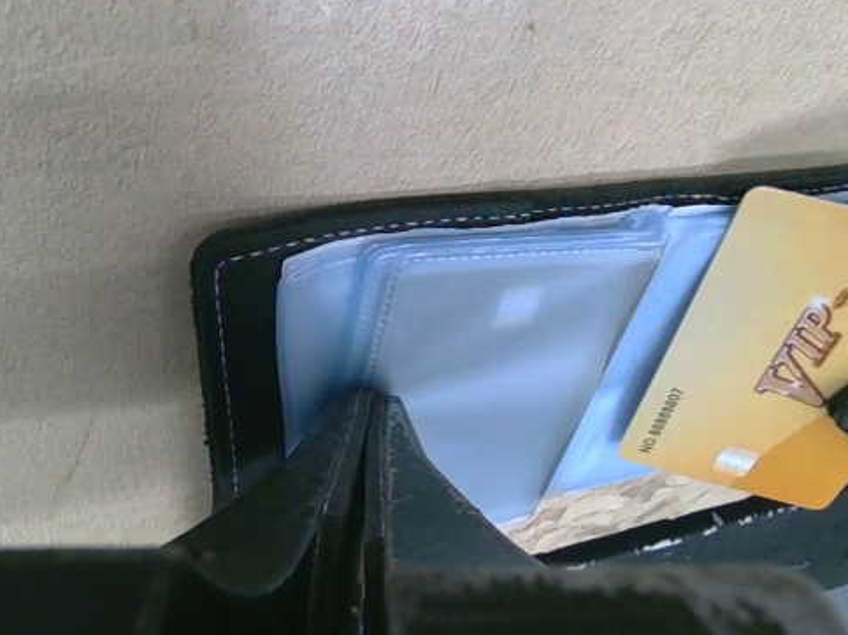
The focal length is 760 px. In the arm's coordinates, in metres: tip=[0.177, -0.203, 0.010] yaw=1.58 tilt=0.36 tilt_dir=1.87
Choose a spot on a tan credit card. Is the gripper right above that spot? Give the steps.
Tan credit card: at (845, 293)
Going straight down, the gripper lands at: (358, 377)
Offset right in the image ≈ 0.096 m
Offset up in the image ≈ 0.014 m
Image right, in the arm's axes = (cos(yaw), sin(yaw)) = (cos(1.58), sin(1.58)) = (-0.009, 1.000)
Image up, in the arm's axes = (-sin(yaw), cos(yaw)) = (-1.000, -0.009)
Move = offset right × image right + offset up × image up = 0.096 × (-0.009, 1.000) + 0.014 × (-1.000, -0.009) = (-0.015, 0.096) m
Target = tip + move = (0.177, -0.203) + (-0.015, 0.096) = (0.162, -0.107) m
Distance to move = √((-0.015)² + 0.096²) = 0.097 m
Lined up (within 0.02 m)? 0.097 ≥ 0.02, so no
